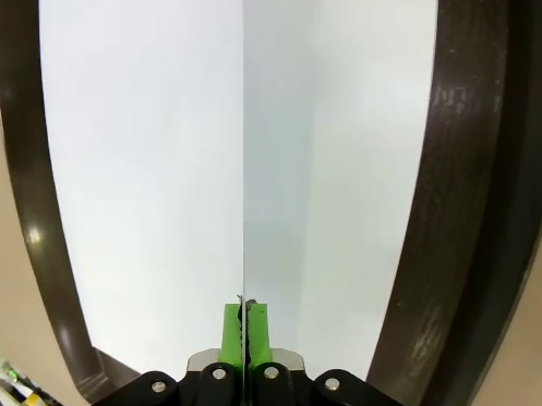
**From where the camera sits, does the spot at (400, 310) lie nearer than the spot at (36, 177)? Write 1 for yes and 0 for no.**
1

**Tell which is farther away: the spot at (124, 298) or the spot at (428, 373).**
the spot at (124, 298)

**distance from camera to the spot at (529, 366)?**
149 millimeters

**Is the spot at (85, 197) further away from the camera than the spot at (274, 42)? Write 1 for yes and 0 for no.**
1

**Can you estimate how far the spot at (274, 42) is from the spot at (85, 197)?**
155 millimeters

